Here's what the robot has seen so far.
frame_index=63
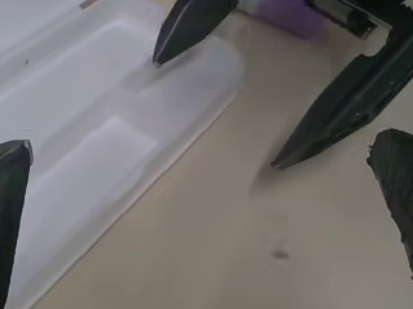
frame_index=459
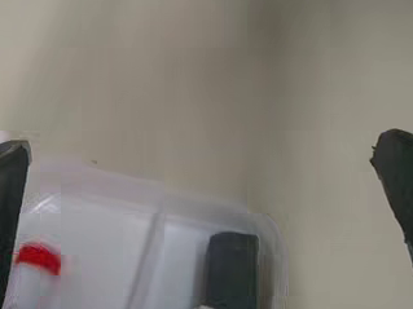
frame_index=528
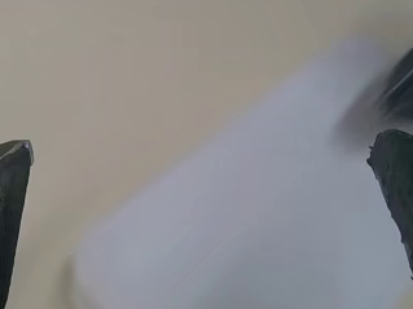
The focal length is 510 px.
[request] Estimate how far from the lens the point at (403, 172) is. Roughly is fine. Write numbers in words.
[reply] four inches
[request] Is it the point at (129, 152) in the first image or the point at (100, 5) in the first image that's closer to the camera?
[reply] the point at (129, 152) in the first image
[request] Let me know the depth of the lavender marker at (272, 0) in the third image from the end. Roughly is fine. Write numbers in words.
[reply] eleven inches
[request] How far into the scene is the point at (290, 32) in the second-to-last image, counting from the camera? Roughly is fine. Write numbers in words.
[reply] nine inches
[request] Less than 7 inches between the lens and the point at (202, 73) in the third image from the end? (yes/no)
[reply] no
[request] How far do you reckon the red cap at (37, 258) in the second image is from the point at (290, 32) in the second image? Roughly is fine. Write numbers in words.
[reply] six inches
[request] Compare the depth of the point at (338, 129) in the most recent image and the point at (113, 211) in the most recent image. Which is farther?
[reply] the point at (338, 129) in the most recent image
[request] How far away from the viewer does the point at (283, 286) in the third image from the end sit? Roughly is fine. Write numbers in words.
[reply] seven inches
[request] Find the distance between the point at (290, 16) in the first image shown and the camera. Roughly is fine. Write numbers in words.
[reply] eleven inches
